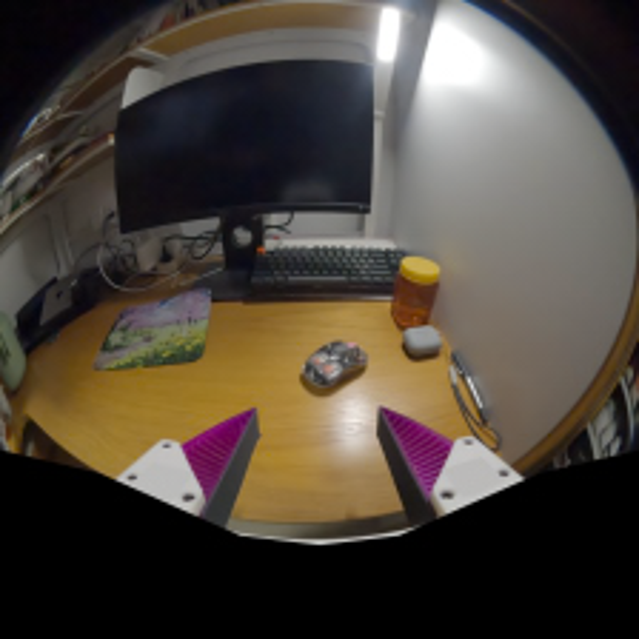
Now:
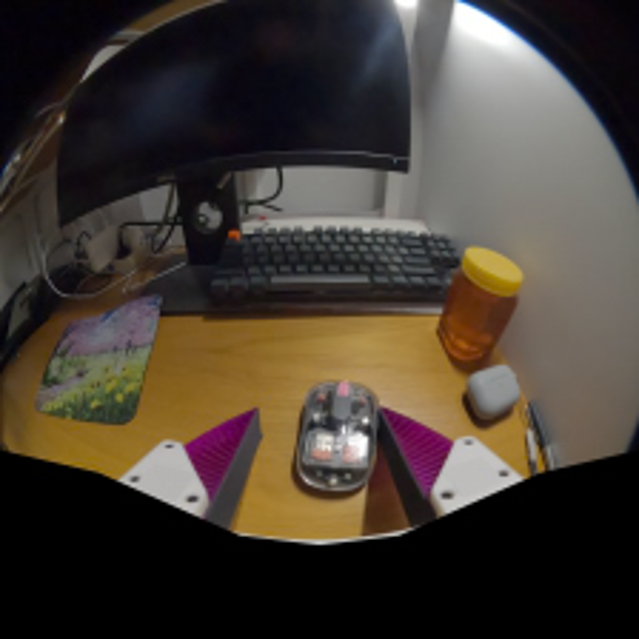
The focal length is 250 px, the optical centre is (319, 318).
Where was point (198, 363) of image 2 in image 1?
[243, 326]
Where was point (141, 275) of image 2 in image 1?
[184, 275]
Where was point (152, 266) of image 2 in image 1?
[192, 269]
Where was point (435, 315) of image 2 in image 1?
[388, 300]
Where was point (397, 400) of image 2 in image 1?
[360, 343]
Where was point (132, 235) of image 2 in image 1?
[173, 246]
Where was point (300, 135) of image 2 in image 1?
[306, 193]
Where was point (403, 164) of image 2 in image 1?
[366, 208]
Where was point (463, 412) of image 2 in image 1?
[402, 353]
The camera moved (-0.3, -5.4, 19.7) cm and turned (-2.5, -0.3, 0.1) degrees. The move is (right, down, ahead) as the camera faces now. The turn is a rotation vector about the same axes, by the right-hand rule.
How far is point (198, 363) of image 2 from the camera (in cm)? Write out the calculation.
Same point in image 1: (243, 326)
Lens distortion: too large to triangulate
Estimated depth ≈ 25.1 cm
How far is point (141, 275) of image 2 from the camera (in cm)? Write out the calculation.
Same point in image 1: (184, 275)
Lens distortion: too large to triangulate
Estimated depth ≈ 40.6 cm
